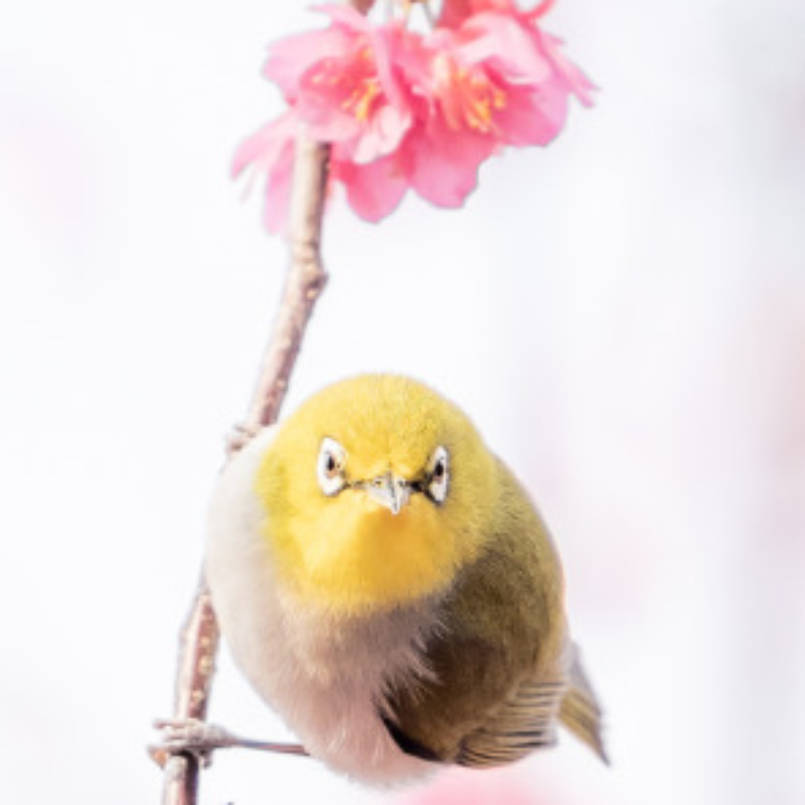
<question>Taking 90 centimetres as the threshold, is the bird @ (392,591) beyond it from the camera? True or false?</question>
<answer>False.</answer>
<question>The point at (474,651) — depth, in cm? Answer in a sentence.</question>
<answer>The z-distance from the camera to the point at (474,651) is 46.3 centimetres.</answer>
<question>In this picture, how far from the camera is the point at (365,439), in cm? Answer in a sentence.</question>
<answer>The depth of the point at (365,439) is 40.3 centimetres.</answer>
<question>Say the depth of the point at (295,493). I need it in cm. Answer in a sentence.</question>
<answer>The distance between the lens and the point at (295,493) is 42.8 centimetres.</answer>
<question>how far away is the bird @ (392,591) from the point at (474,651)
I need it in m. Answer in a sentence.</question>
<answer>The straight-line distance between the point at (474,651) and the bird @ (392,591) is 0.028 metres.</answer>
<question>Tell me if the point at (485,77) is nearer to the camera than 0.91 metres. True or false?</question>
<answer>True.</answer>
